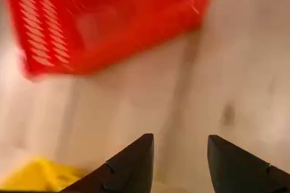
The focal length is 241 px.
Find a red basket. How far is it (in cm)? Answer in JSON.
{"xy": [104, 16], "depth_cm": 23.7}
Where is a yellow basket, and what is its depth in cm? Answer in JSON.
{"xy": [41, 176], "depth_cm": 18.0}
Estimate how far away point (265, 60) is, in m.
0.20
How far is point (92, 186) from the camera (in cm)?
6.2
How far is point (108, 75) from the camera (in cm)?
22.9
